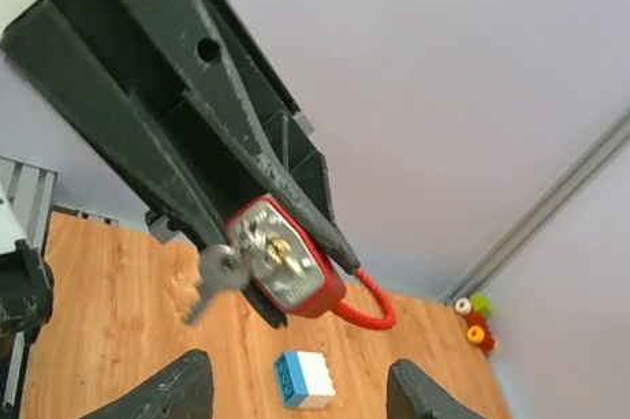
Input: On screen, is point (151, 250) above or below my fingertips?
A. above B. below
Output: A
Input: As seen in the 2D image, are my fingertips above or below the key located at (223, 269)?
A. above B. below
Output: B
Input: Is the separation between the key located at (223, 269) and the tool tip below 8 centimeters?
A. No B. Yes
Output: B
